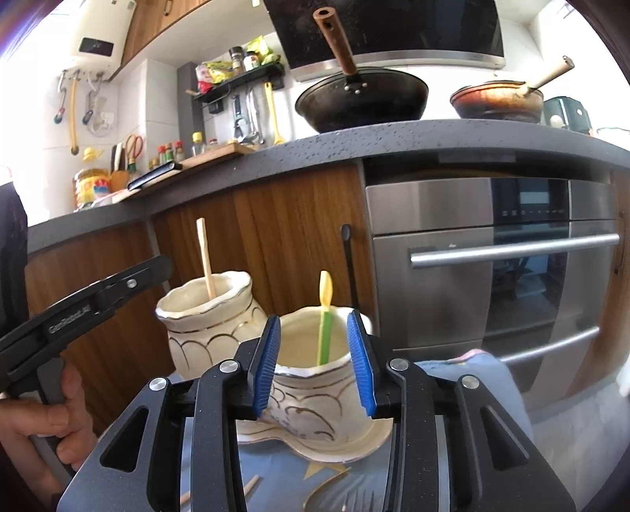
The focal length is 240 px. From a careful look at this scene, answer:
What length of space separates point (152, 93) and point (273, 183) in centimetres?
95.2

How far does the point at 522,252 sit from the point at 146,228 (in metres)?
0.727

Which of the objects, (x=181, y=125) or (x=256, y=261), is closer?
(x=256, y=261)

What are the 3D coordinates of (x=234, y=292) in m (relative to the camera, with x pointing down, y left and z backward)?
(0.022, 0.055, -0.158)

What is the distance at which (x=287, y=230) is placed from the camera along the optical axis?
39.1 centimetres

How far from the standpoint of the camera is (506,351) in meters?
0.331

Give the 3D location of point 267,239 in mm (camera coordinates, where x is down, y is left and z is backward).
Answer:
(-35, 80, -405)

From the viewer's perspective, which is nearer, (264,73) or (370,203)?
(370,203)

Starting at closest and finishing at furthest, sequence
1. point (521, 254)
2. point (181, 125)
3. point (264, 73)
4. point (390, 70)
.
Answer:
1. point (521, 254)
2. point (390, 70)
3. point (264, 73)
4. point (181, 125)

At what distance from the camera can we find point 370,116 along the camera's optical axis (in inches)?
18.35

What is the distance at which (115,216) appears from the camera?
355 mm

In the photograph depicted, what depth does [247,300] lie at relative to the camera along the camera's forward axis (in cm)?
17.1

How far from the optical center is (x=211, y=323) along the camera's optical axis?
0.146 metres

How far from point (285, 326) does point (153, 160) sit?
0.928m

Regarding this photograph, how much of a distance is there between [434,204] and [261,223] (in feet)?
0.912

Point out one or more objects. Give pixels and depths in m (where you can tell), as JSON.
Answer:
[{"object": "black rod", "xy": [349, 268], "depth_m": 0.363}, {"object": "brown pan", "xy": [496, 101]}, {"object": "steel oven", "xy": [492, 268], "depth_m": 0.320}, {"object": "shared saucer", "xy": [354, 445], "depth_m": 0.146}, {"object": "yellow-green utensil", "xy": [325, 319], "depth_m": 0.179}]

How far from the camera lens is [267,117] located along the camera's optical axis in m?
0.857

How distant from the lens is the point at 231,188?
381 millimetres
